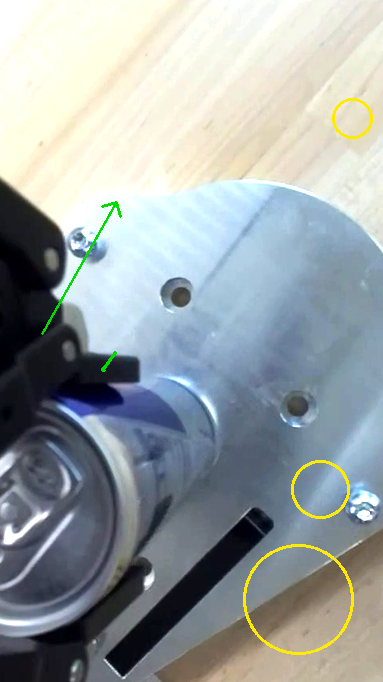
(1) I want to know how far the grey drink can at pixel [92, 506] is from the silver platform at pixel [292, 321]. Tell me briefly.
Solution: Roughly 14.1 centimetres in a straight line.
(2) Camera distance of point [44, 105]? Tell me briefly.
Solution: The depth is 27.8 centimetres.
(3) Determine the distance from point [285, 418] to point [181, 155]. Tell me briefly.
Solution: My estimate is 12.4 centimetres.
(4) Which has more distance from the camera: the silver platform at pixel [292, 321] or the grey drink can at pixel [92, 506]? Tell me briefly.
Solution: The silver platform is further away.
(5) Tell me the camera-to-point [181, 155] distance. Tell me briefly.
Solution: Looks like 26.7 centimetres.
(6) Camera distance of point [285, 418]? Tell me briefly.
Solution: The depth is 24.3 centimetres.
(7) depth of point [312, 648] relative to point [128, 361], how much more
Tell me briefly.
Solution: Just about 9.6 centimetres.
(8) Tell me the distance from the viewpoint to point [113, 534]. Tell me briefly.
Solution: Somewhere near 12.6 centimetres.
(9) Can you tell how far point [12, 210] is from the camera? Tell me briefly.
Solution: Close to 10.6 centimetres.
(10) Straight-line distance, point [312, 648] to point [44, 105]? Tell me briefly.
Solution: Approximately 27.2 centimetres.
